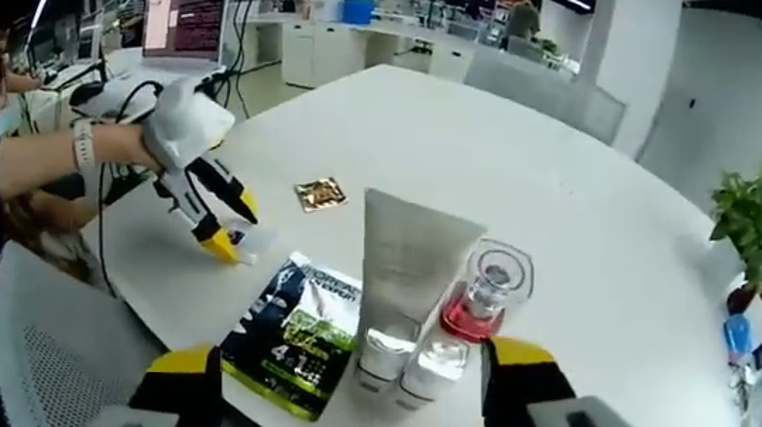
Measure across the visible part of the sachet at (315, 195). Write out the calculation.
Real size ≈ 6.5 cm
Edge pixels: (297, 200), (340, 189)
Size in pixels = √((340 - 297)² + (200 - 189)²) = 44 px
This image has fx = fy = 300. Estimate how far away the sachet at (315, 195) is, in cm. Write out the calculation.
Distance = focal length × real size / size in pixels = 300 × 6.5 / 44 = 44.3 cm
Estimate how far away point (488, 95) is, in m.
0.95
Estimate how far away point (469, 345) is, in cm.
14.8
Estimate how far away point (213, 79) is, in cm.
48.6
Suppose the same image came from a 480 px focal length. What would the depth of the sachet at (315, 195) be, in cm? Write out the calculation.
Distance = focal length × real size / size in pixels = 480 × 6.5 / 44 = 70.9 cm
